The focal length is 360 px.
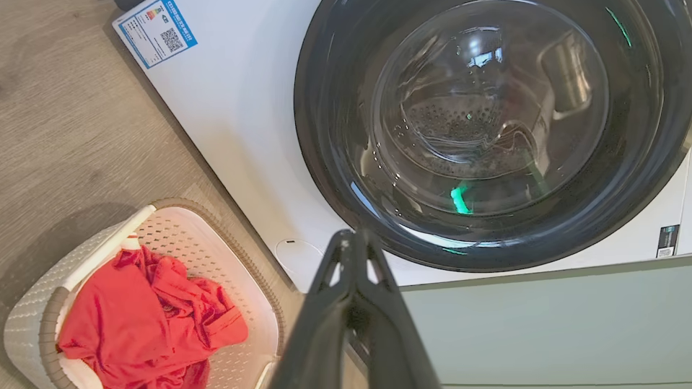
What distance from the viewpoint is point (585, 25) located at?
14.24 inches

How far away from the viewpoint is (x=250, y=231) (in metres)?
0.73

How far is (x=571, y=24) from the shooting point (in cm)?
36.8

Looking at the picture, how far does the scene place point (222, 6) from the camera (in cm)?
45.2

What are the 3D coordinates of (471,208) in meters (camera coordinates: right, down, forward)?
(0.192, 0.022, 0.535)

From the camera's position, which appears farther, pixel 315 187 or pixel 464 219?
pixel 315 187

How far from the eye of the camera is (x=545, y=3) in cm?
36.0

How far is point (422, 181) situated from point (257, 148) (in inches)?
10.48

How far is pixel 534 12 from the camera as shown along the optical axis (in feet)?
1.22

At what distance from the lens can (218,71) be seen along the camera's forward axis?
0.51 metres

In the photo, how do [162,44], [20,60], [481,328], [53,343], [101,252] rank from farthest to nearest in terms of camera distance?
[481,328] → [162,44] → [20,60] → [101,252] → [53,343]

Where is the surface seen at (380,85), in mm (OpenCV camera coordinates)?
(46, -143, 464)

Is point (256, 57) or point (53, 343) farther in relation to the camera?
point (256, 57)

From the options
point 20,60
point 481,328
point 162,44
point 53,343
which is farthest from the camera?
point 481,328

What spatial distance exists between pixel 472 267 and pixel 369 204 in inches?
7.64

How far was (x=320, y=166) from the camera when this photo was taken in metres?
0.52

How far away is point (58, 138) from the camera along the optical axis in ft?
1.49

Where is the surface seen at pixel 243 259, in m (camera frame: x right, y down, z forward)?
(-0.139, 0.089, 0.491)

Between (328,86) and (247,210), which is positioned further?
(247,210)

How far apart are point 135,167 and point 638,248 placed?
2.525 feet

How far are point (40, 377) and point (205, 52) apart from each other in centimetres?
41.2

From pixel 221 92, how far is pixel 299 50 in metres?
0.15

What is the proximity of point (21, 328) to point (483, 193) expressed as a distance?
55.8 cm
